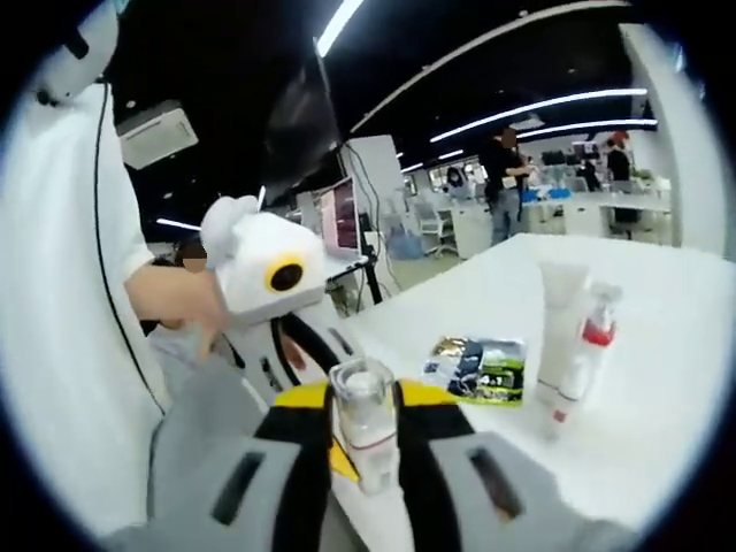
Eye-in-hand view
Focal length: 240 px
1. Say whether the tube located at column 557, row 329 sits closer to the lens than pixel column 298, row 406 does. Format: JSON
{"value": false}
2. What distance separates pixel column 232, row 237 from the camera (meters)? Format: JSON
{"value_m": 0.131}
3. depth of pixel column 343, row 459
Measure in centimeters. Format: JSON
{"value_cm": 11.0}
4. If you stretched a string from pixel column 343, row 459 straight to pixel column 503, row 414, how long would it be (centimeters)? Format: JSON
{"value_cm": 23.8}
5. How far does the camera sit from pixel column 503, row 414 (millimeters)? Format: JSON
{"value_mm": 235}
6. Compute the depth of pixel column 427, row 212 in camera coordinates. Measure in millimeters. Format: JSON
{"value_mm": 3436}
